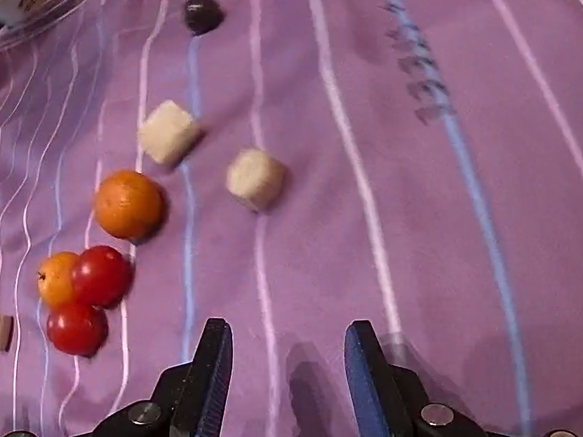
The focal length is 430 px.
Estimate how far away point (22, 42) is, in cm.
45.3
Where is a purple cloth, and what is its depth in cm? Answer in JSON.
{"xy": [501, 193], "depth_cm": 13.9}
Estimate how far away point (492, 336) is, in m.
0.12
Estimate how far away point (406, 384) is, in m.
0.09
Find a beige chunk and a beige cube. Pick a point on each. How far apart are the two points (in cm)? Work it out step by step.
Beige chunk: pixel (170, 132), depth ≈ 21.4 cm
Beige cube: pixel (256, 177), depth ≈ 17.4 cm
Offset in the image plane ≈ 5.5 cm
Depth offset = 21.4 − 17.4 = 4.0 cm
Total distance = √(offset in the image plane² + depth offset²) = √(5.5² + 4.0²) = 6.8 cm
